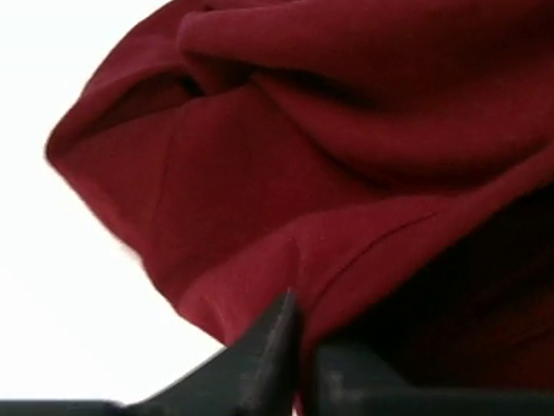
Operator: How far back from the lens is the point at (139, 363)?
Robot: Maybe 24.8 centimetres.
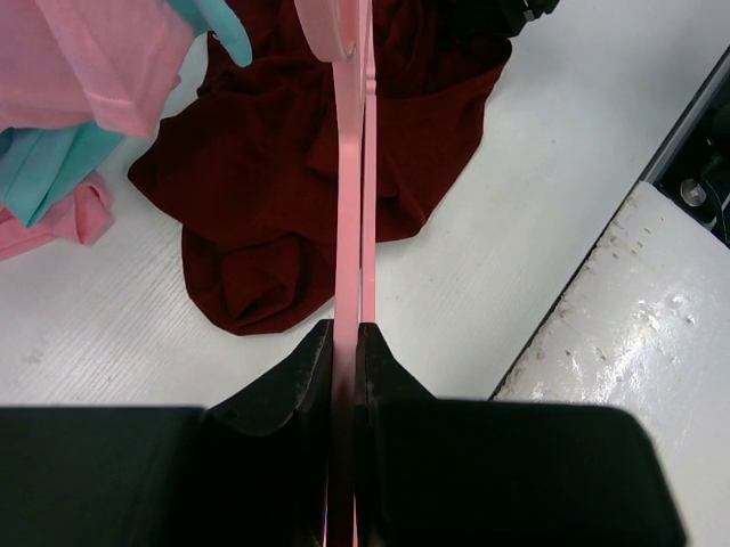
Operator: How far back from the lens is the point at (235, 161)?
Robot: Maybe 34.5 centimetres.
